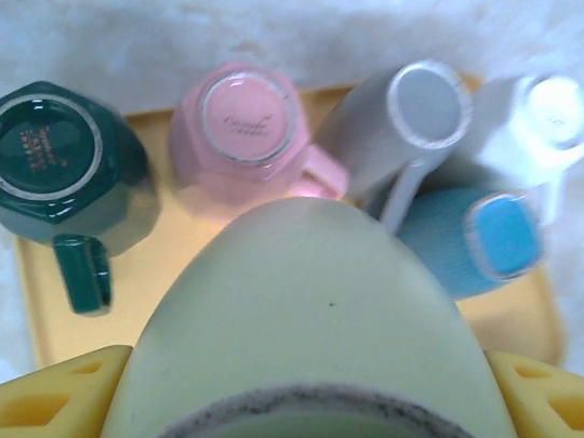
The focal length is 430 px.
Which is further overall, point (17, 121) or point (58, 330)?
point (58, 330)

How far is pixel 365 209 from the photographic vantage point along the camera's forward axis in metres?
0.31

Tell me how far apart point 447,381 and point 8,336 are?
0.957ft

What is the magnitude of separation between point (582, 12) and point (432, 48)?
190 mm

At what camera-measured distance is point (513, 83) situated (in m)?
0.25

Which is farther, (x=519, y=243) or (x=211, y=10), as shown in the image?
(x=211, y=10)

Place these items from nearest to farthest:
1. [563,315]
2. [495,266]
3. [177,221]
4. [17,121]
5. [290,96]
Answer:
[17,121] → [290,96] → [495,266] → [177,221] → [563,315]

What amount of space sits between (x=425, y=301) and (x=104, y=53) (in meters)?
0.31

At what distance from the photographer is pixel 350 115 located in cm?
26.8

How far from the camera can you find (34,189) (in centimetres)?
17.8

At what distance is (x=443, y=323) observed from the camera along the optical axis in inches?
2.95

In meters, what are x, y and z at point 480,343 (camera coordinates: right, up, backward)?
(0.153, -0.101, -0.339)

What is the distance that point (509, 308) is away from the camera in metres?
0.35

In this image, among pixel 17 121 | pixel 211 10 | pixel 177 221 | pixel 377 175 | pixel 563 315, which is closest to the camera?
pixel 17 121

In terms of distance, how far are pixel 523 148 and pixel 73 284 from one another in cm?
26.2

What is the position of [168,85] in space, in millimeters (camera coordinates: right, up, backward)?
(-91, 98, -314)

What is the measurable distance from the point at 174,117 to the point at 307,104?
0.14m

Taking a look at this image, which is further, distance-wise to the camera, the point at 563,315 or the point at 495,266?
the point at 563,315

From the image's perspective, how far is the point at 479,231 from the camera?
23.5 cm

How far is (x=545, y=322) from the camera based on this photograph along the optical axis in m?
0.35

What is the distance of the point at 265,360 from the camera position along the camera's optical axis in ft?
0.19

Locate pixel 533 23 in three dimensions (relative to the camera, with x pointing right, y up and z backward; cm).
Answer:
(23.6, 19.2, -40.6)

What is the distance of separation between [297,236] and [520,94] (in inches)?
8.77
